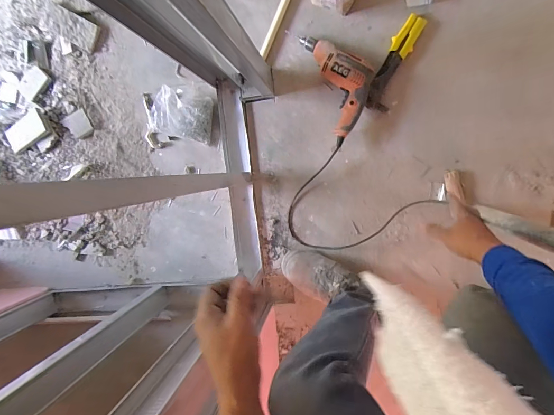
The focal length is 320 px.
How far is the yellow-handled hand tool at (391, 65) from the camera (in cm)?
83.0
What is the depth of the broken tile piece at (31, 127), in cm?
102.4
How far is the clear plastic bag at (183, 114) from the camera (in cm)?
91.8
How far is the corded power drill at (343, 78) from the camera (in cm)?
83.8
